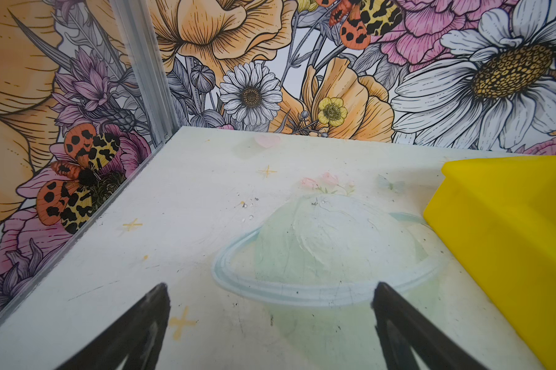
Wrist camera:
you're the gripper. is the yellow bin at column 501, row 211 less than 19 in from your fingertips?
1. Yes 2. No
1
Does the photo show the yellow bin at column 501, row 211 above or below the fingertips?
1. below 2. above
2
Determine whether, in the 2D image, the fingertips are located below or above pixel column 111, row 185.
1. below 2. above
1
